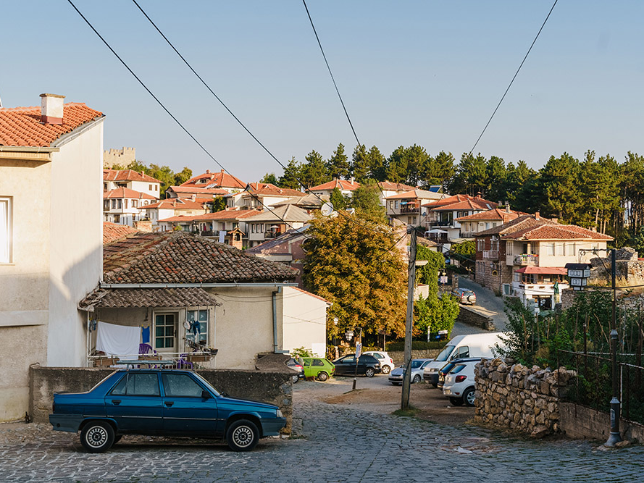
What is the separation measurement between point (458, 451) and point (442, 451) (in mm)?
306

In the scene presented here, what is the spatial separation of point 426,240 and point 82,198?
59696 mm

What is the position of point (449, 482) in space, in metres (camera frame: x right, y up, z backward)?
(1.85, -3.50, -10.00)

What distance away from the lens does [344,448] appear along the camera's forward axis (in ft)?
45.2

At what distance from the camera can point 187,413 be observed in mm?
12314

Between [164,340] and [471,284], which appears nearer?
[164,340]

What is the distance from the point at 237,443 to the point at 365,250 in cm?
3876

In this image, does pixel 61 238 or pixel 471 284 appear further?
pixel 471 284

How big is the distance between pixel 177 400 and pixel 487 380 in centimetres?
988

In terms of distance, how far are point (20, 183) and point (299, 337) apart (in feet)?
109

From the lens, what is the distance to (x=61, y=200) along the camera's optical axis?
51.0ft

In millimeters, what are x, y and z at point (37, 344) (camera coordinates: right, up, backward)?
(-5966, -2157, -14572)

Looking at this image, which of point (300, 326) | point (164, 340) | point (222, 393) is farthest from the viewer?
point (300, 326)

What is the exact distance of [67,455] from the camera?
1175cm

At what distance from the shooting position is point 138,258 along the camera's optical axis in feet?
71.4

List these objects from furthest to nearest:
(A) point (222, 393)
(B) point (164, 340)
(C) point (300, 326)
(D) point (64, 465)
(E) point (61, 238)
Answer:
1. (C) point (300, 326)
2. (B) point (164, 340)
3. (E) point (61, 238)
4. (A) point (222, 393)
5. (D) point (64, 465)

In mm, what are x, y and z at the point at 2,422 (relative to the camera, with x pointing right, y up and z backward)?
(-6568, -3725, -14306)

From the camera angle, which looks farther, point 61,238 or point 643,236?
point 643,236

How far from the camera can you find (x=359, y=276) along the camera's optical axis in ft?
164

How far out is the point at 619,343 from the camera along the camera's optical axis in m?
16.1

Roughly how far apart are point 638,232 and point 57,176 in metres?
75.6

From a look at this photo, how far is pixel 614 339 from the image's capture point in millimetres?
12734

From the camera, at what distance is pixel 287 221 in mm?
79183
